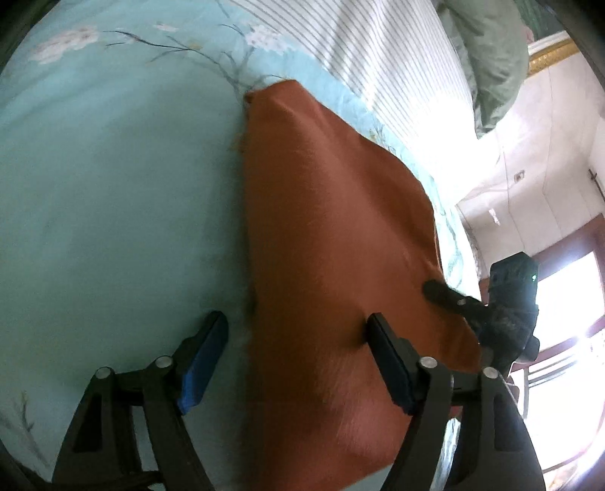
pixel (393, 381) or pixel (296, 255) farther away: Pixel (296, 255)
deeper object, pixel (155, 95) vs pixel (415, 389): Pixel (155, 95)
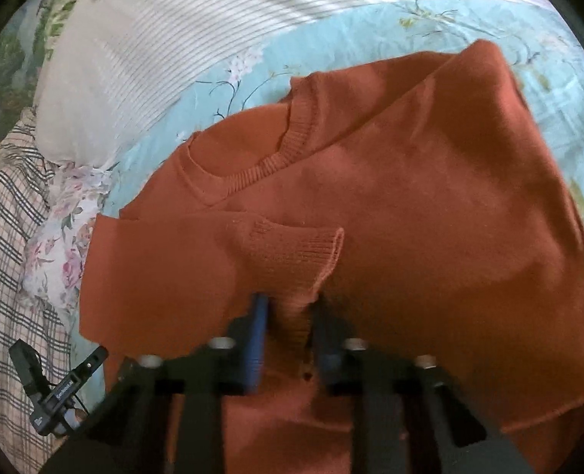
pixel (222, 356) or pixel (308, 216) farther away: Pixel (308, 216)
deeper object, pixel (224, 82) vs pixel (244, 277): Pixel (224, 82)
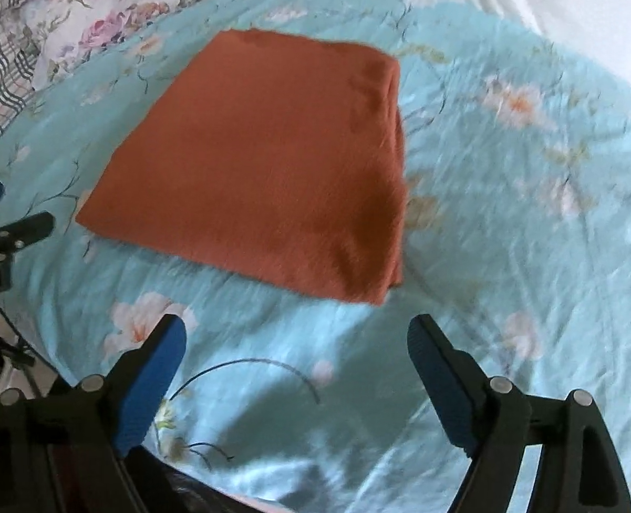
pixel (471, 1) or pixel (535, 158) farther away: Pixel (471, 1)
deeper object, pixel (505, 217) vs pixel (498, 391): Pixel (505, 217)
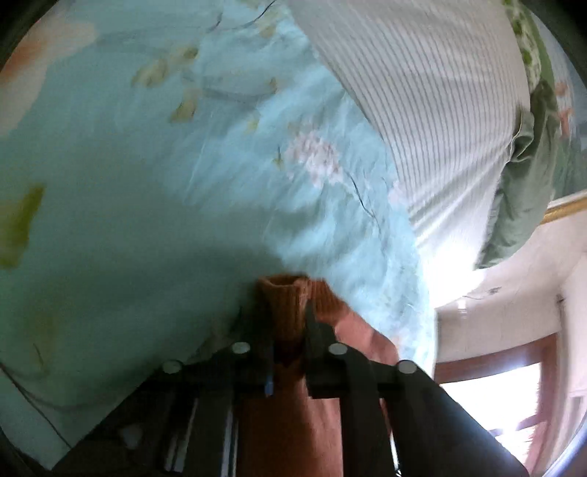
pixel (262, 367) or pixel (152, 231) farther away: Pixel (152, 231)
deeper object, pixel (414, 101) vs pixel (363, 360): Pixel (414, 101)
